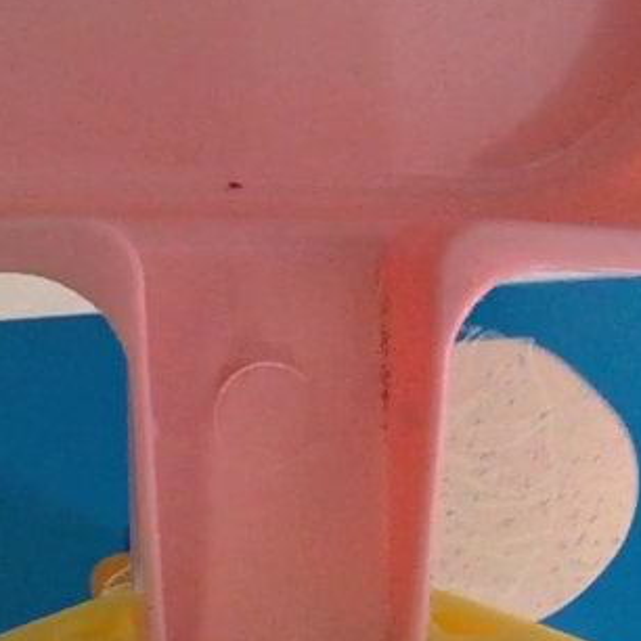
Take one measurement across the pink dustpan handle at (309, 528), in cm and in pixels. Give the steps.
True size ≈ 2.4 cm
Edge pixels: (139, 528), (428, 528)
Apparent size = 428 − 139 = 289 px
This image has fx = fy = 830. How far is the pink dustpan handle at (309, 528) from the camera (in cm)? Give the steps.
Distance = focal length × true size ÷ apparent size = 830 × 2.4 ÷ 289 = 6.9 cm
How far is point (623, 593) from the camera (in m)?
0.669
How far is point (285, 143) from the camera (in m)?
0.096
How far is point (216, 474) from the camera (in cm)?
6.9
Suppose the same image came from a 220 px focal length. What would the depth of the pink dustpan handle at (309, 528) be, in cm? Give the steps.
Distance = focal length × true size ÷ apparent size = 220 × 2.4 ÷ 289 = 1.8 cm
